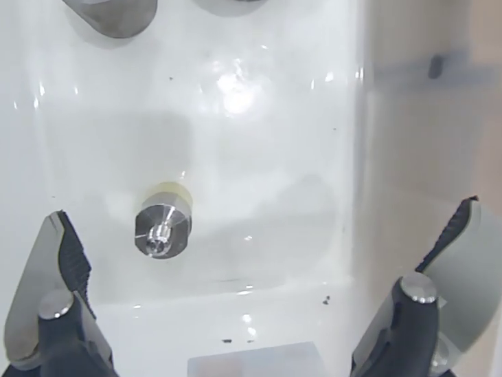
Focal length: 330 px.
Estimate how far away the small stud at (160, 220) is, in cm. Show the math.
Physical span ≈ 2.3 cm
Edge pixels: (135, 219), (192, 223)
Apparent span = √((192 − 135)² + (223 − 219)²) = 57 px
Depth = focal length × physical span / apparent span = 330 × 2.3 / 57 = 13.3 cm
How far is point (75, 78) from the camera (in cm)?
16.0
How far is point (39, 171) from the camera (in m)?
0.167
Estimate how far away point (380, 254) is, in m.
0.185
